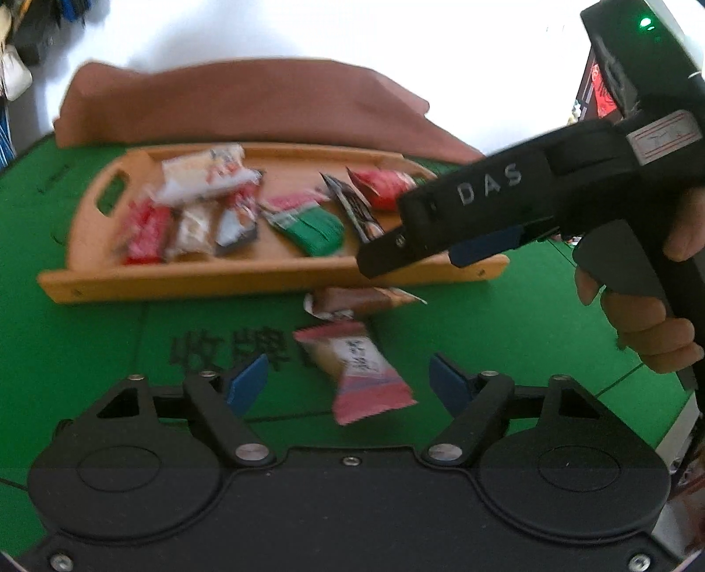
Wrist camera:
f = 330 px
When pixel x=511, y=75 and pixel x=144, y=368 are compared by camera distance, the farther is pixel x=511, y=75.
The straight-line distance between pixel x=511, y=75 and pixel x=144, y=368 is 1.340 m.
Looking at pixel x=281, y=159 and pixel x=435, y=475, what sits nearer the lens is pixel x=435, y=475.
Pixel x=169, y=367 is at a depth of 0.165 m.
The distance from the camera to pixel x=169, y=171 is 0.283 m.
Pixel x=198, y=225 lies at roughly 0.233 m from the camera.
The estimated distance from pixel x=169, y=367 to pixel x=281, y=159 is 0.307 m.
